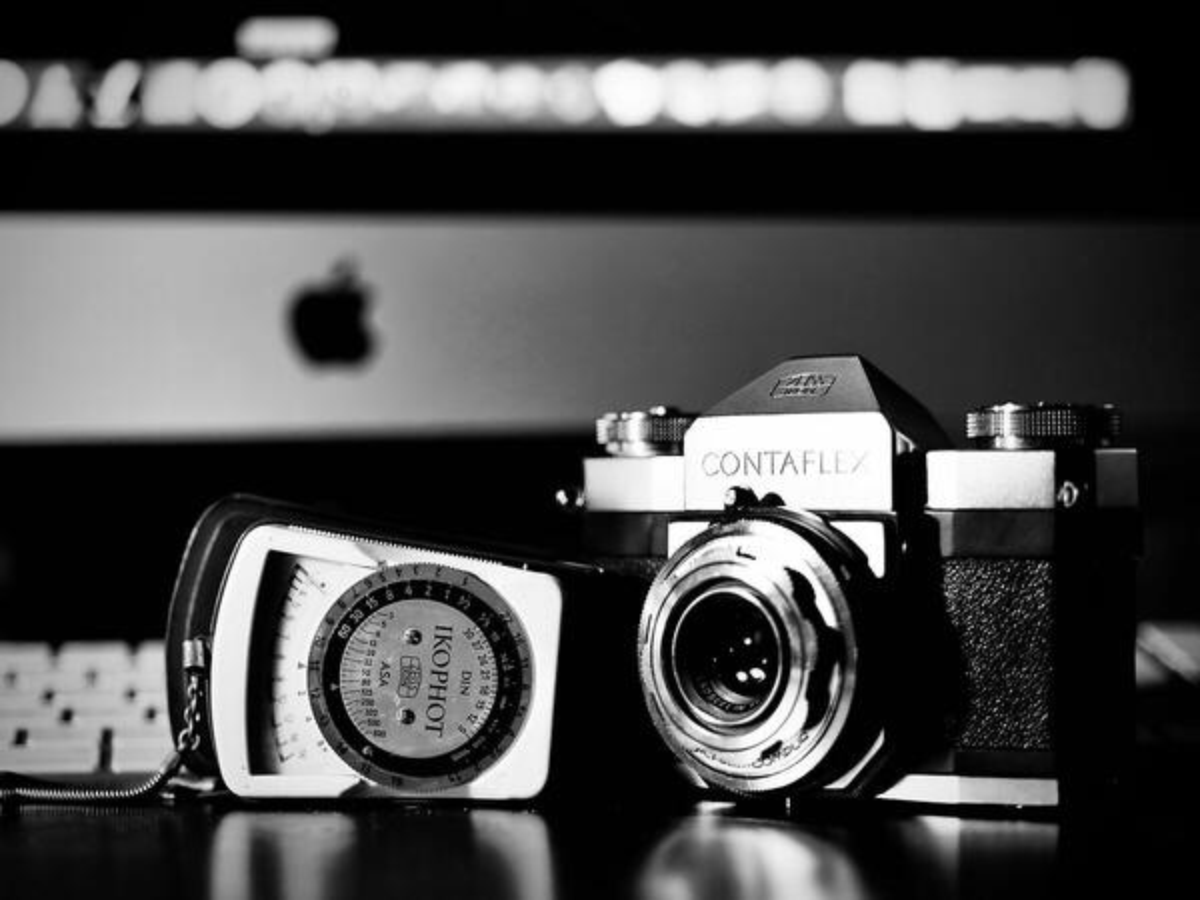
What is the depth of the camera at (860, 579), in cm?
64.5
